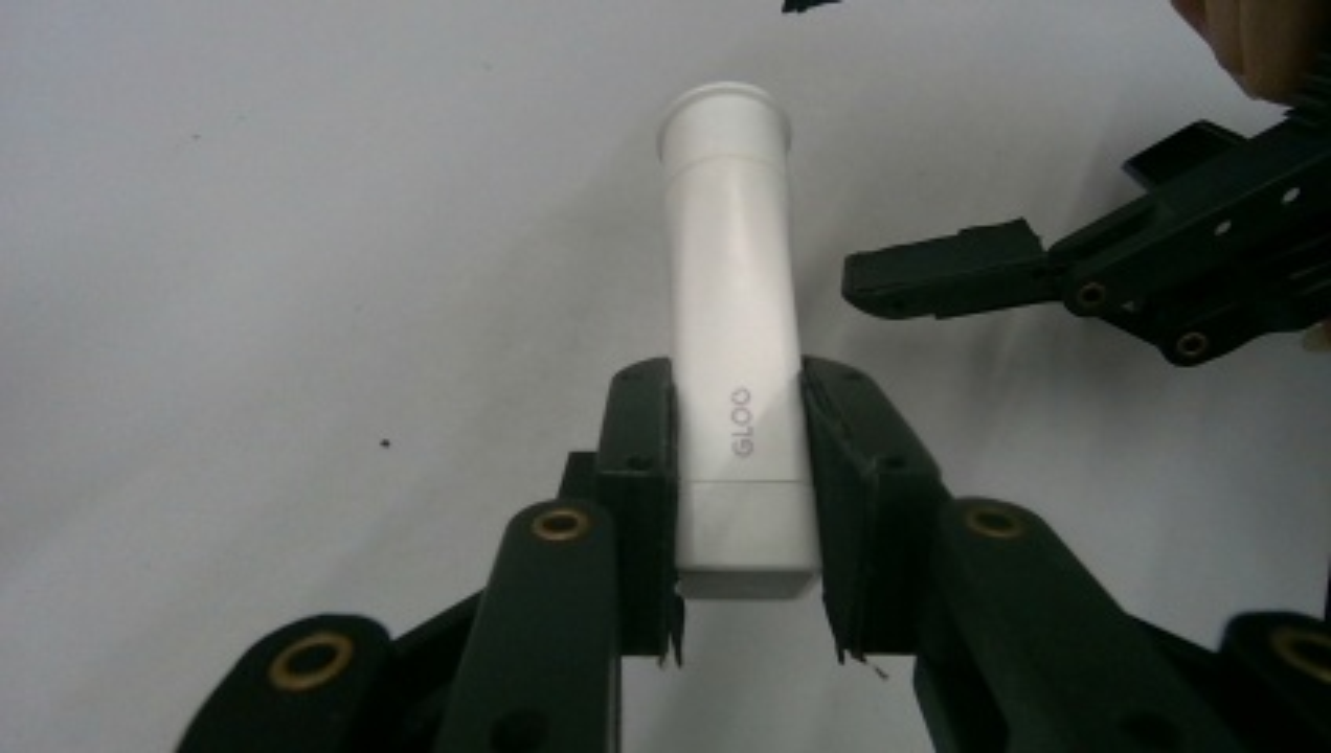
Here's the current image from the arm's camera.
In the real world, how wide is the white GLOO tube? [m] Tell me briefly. 0.016 metres, roughly.
